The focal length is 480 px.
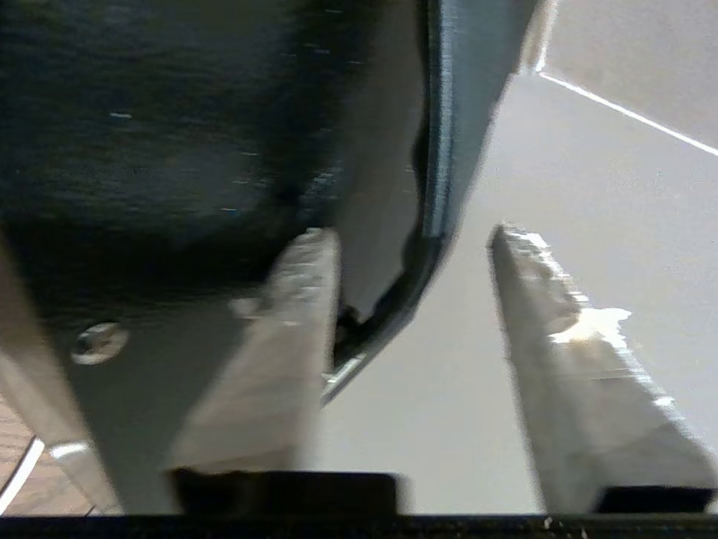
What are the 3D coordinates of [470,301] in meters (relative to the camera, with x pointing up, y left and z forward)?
(-0.028, -0.099, 0.425)

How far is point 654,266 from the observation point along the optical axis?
39.6cm

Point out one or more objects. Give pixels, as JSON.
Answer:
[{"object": "case", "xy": [151, 150]}]

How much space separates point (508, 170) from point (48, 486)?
0.45 meters

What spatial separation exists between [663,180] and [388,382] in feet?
1.01

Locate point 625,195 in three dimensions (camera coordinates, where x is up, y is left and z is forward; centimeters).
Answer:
(6.7, -24.3, 43.1)

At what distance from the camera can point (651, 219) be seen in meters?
0.41

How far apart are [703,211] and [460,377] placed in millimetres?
255

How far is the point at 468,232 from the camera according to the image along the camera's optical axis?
0.46 meters

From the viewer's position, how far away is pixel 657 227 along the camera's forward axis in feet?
1.34

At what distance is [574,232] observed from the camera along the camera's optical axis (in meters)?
0.43

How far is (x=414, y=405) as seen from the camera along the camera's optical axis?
0.40 m

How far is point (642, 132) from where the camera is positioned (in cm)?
45.5

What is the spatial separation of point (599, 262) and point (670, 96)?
167 millimetres

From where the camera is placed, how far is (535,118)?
498 millimetres
